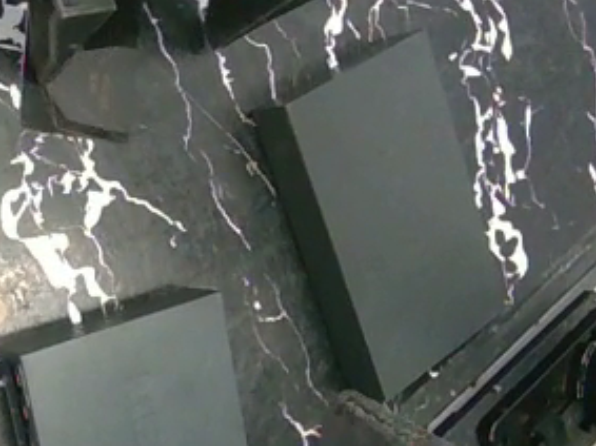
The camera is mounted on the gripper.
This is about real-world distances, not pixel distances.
Q1. Estimate the distance that separates the point at [295, 112] and the point at [415, 57].
A1. approx. 83mm

Q2. the point at [506, 66] further than 300mm from cam
Answer yes or no.
A2. yes

Q3. How far away does the point at [295, 112] sit from the point where this was shot?
A3. approx. 430mm

Q4. From the camera, how far is the point at [373, 373]?
A4. approx. 467mm

Q5. From the camera's point of view, how much farther is the point at [571, 383] than the point at [415, 57]?
A5. approx. 121mm

Q6. Taking depth into account, what's the distance between the point at [506, 66] and the point at [373, 373]?
A6. approx. 206mm

Q7. How much distance separates the camera from the point at [540, 259]?
A7. approx. 593mm

Q8. Compute the depth of the point at [163, 78] in camera coordinates.
A8. approx. 411mm

